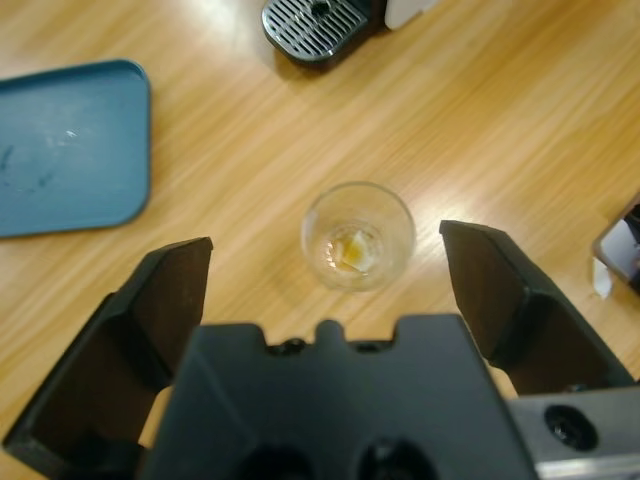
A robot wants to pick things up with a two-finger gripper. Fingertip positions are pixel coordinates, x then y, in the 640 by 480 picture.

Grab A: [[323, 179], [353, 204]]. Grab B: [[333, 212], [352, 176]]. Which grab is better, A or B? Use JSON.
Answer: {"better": "B", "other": "finger_hits_object"}

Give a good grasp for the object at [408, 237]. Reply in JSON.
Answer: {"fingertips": [[363, 237], [390, 179]]}

